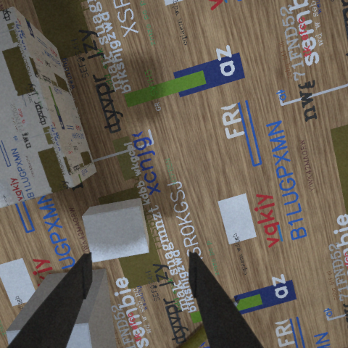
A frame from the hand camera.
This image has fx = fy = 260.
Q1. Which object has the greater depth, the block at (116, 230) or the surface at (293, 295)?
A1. The surface at (293, 295) is further away.

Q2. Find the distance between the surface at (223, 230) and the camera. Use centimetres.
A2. 24.7 cm, roughly.

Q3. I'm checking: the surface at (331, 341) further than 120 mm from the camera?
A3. yes

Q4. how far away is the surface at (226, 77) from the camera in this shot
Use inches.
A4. Approximately 8.9 in.

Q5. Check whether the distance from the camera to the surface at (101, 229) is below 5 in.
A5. no

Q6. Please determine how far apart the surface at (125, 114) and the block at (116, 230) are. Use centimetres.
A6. About 9.9 cm.

